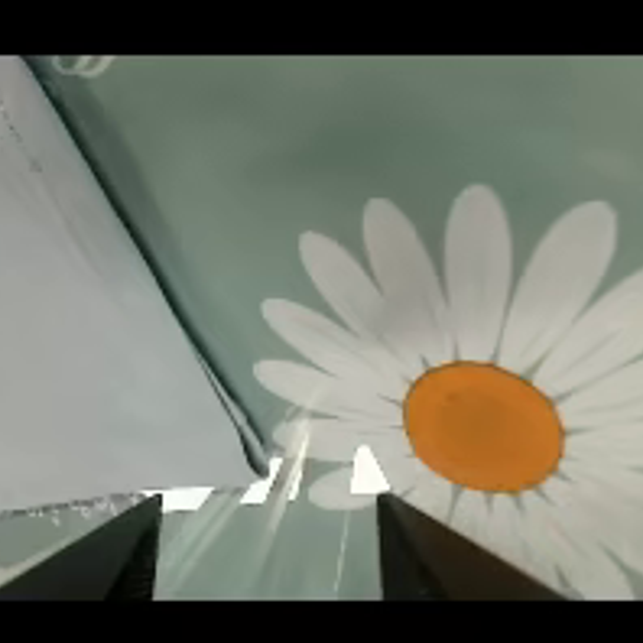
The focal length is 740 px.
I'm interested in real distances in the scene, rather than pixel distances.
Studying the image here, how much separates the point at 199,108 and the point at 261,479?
110 millimetres

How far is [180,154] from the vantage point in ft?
0.595

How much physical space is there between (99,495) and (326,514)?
9.3cm

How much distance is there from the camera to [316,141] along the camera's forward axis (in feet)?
0.547

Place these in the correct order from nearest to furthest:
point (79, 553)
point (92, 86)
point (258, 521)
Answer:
point (79, 553)
point (92, 86)
point (258, 521)

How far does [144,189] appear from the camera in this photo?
19.0 cm

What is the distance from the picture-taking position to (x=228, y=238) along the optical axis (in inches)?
7.38

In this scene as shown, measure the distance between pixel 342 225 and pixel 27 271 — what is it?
0.105 metres

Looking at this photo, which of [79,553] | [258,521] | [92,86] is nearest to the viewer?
[79,553]

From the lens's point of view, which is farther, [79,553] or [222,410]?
[222,410]

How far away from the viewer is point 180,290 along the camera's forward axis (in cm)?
20.2

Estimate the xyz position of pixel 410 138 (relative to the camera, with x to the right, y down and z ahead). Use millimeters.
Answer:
(18, -38, 159)

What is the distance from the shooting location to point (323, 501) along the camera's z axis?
21.9 cm

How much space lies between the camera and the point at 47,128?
19.3 centimetres

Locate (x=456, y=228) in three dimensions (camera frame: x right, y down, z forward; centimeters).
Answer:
(2.9, -2.0, 16.4)

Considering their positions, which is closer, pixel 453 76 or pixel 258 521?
pixel 453 76

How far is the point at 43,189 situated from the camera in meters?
0.203

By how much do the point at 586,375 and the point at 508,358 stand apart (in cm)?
1.7

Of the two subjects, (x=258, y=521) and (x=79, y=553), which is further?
(x=258, y=521)

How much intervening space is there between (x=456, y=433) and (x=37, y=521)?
18.8 cm

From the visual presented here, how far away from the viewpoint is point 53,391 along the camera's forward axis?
244 mm

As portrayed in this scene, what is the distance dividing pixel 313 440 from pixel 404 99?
0.096 meters

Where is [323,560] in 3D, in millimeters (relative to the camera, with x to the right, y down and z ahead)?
(1, 76, 233)
